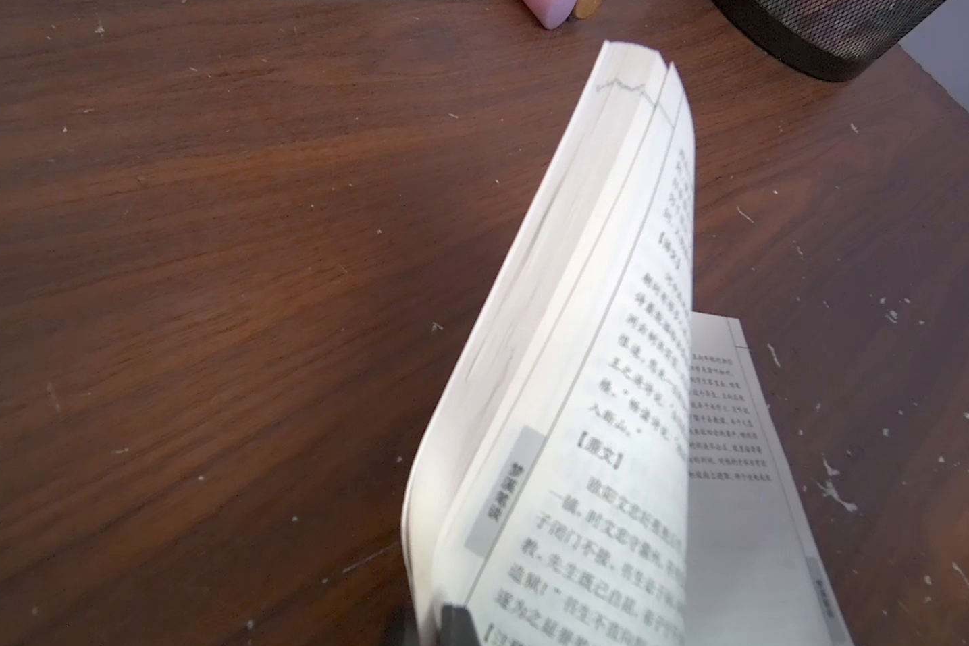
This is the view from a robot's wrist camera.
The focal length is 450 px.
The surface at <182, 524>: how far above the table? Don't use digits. zero centimetres
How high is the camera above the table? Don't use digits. sixteen centimetres
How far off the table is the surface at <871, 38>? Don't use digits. three centimetres
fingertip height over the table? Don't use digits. five centimetres
